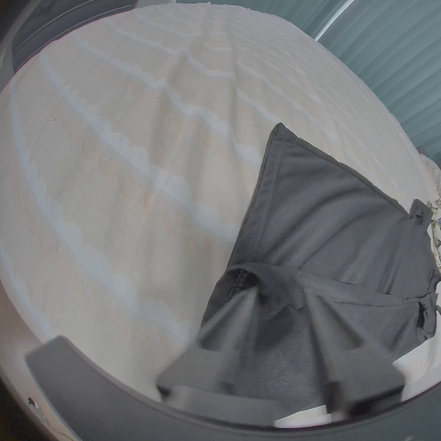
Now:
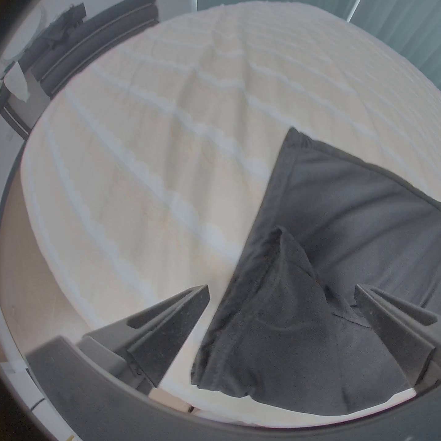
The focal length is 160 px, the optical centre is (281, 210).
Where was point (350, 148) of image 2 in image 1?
[323, 149]
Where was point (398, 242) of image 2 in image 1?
[365, 228]
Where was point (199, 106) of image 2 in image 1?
[189, 89]
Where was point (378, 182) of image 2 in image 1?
[346, 179]
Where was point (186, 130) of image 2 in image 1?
[176, 108]
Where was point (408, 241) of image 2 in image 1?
[372, 228]
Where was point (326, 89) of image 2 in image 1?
[302, 98]
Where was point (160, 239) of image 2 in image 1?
[141, 220]
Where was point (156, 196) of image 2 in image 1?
[137, 171]
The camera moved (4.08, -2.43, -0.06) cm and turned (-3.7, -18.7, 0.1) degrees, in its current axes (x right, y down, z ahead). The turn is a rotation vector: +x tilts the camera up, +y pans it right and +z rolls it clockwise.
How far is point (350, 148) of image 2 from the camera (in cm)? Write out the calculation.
Match in image 1: (323, 149)
Lens distortion: too large to triangulate
Estimated depth ≈ 18.6 cm
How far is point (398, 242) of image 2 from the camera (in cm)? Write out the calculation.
Match in image 1: (365, 228)
Lens distortion: too large to triangulate
Estimated depth ≈ 15.9 cm
